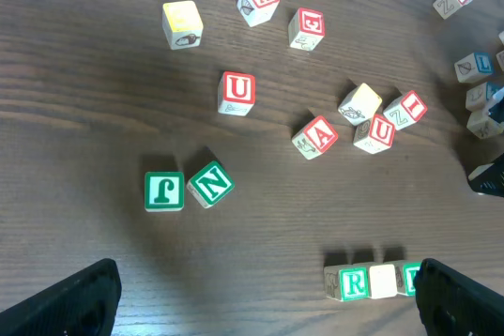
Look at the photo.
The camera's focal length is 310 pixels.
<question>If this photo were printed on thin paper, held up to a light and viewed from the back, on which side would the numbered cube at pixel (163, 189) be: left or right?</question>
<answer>Right</answer>
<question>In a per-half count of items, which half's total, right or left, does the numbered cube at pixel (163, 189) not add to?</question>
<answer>Right</answer>
